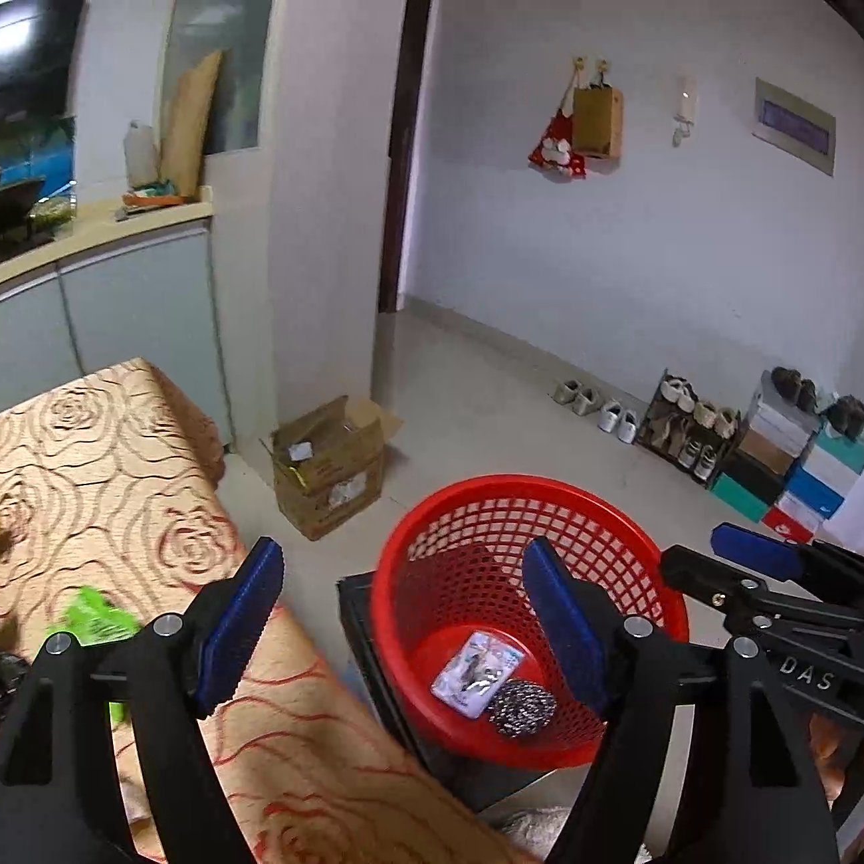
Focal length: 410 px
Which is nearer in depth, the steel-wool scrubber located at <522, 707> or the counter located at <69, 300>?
It looks like the steel-wool scrubber is nearer.
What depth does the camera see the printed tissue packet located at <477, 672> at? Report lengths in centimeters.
About 30.7 cm.
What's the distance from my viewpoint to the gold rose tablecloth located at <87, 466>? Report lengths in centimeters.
24.7 cm from the camera.
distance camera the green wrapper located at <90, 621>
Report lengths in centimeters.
Roughly 14.5 cm.
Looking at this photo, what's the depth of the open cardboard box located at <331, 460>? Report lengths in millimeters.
That's 941 mm.
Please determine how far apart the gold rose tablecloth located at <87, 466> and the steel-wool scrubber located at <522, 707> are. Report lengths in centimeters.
About 39.8 cm apart.
